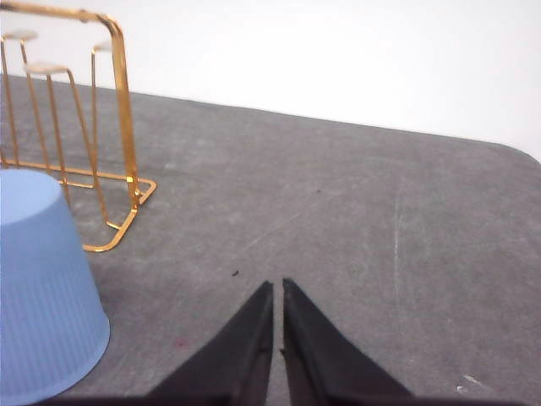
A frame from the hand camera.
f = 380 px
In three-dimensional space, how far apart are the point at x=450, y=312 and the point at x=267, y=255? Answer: 15.7 centimetres
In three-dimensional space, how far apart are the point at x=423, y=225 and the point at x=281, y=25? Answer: 41.5 centimetres
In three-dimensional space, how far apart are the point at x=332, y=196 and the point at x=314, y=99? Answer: 29.9 centimetres
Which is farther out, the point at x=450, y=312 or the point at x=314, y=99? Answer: the point at x=314, y=99
